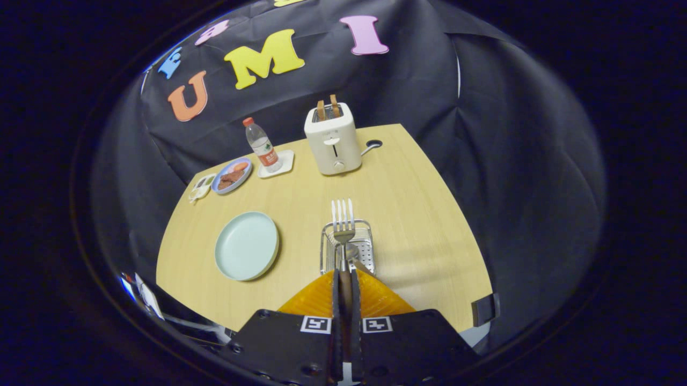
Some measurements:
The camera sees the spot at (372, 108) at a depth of 27.6 inches.
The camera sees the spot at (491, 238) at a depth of 22.5 inches.
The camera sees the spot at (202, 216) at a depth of 18.4 inches.
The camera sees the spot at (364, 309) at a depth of 3.1 inches.
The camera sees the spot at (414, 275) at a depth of 10.0 inches.
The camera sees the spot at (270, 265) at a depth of 12.0 inches.
